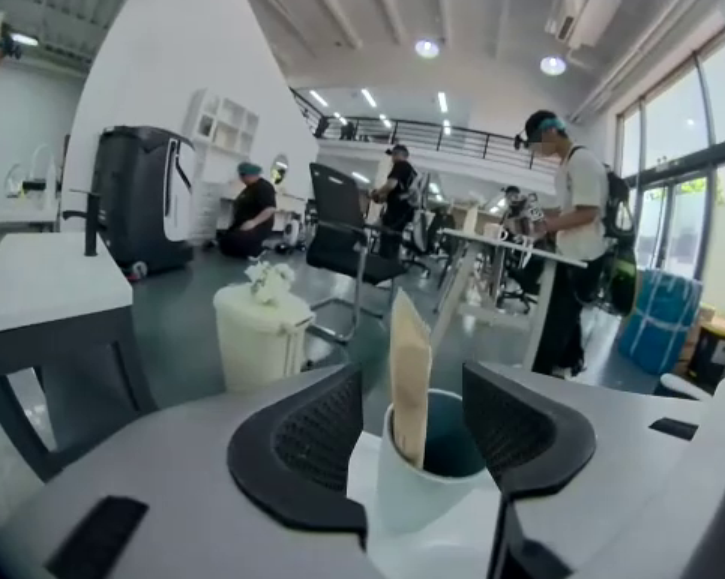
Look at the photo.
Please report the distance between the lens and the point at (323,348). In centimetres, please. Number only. 121.9
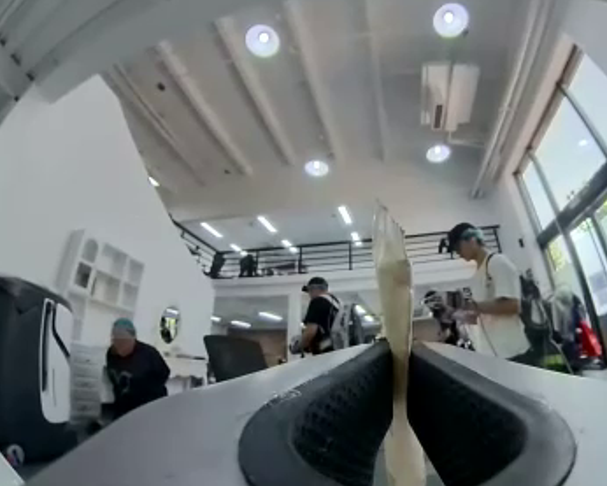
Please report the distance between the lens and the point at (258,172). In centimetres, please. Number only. 729.5
